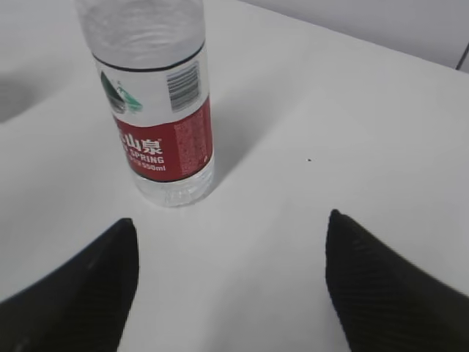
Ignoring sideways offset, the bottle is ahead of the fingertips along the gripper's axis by 3.0 in.
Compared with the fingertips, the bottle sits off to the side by 1.5 in left.
